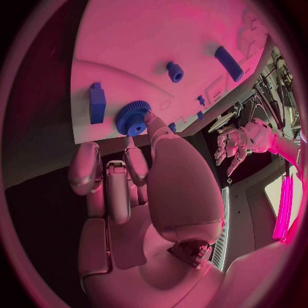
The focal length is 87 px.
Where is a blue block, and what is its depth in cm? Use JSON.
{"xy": [97, 103], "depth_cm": 5.8}
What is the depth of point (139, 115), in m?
0.12
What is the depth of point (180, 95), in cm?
13.4
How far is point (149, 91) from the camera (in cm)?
10.4
